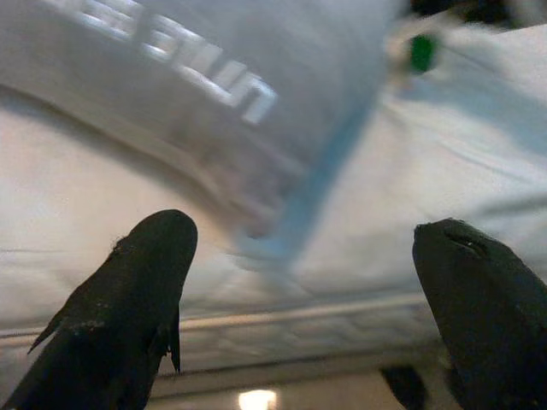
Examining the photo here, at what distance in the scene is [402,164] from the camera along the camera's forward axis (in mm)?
305

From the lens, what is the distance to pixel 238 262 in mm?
283

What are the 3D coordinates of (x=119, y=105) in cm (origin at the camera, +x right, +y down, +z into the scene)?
(-9.4, -6.1, 21.0)

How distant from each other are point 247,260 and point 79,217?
0.456ft

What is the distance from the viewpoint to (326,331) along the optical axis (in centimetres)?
37.7

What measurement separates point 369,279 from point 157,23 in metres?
0.247

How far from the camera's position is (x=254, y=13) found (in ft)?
0.604

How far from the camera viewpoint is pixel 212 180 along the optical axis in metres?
0.200

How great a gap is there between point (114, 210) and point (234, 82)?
6.49 inches

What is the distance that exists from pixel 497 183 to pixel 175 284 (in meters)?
0.304

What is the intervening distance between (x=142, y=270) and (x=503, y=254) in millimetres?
75

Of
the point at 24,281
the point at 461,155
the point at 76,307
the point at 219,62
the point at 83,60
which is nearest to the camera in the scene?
the point at 76,307

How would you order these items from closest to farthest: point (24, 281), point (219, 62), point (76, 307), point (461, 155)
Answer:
point (76, 307) → point (219, 62) → point (24, 281) → point (461, 155)

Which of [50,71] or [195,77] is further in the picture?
[50,71]

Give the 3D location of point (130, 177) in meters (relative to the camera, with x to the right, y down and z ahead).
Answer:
(-0.123, -0.025, 0.296)

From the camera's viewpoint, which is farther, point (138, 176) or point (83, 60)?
point (138, 176)

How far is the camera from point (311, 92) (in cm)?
19.2

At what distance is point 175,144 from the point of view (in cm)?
20.8

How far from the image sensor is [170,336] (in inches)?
3.21

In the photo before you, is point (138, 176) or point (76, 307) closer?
point (76, 307)

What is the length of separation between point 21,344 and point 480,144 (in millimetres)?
431

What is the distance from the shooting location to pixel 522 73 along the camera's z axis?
0.352 metres

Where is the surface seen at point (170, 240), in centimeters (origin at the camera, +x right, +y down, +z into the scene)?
(-2.5, 0.8, 8.4)
